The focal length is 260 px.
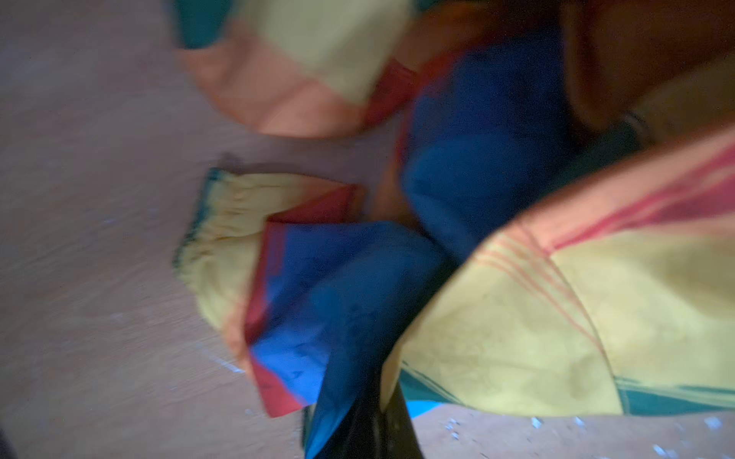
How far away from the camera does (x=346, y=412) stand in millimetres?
74

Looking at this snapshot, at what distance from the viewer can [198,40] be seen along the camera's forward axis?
0.17m

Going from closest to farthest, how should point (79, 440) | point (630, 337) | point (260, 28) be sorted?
1. point (630, 337)
2. point (260, 28)
3. point (79, 440)

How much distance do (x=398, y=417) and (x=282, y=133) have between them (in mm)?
167

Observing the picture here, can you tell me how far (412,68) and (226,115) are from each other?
129 mm

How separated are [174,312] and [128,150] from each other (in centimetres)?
11.9

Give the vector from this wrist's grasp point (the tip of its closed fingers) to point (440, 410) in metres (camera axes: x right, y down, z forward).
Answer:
(0.049, 0.074, 0.095)

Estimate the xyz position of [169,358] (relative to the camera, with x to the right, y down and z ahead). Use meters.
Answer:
(-0.165, 0.096, 0.207)

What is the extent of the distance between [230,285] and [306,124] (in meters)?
0.12

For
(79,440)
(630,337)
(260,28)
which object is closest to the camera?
(630,337)

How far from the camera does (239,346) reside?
0.616 ft

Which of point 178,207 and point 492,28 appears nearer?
point 492,28

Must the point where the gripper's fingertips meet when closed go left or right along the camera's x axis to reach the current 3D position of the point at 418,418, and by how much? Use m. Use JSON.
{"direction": "right", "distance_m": 0.033}

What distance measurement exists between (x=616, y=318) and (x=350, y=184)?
0.460 feet

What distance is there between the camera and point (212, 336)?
0.20 metres

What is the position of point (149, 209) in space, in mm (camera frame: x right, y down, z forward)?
(-169, -16, 193)

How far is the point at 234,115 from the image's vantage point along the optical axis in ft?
0.58

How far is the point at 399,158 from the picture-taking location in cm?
15.6

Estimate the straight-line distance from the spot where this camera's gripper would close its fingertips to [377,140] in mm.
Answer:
129

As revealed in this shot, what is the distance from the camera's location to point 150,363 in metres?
0.21

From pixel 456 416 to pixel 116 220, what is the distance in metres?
0.29

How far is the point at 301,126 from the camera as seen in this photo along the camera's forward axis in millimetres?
171

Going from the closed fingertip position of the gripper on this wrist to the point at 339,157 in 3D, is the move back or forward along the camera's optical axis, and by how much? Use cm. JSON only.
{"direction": "forward", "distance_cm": 7.7}

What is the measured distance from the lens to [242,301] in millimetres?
180

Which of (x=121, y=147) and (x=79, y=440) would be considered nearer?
(x=121, y=147)

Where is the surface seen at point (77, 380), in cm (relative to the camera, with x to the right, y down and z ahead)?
(-25.3, 11.9, 21.8)
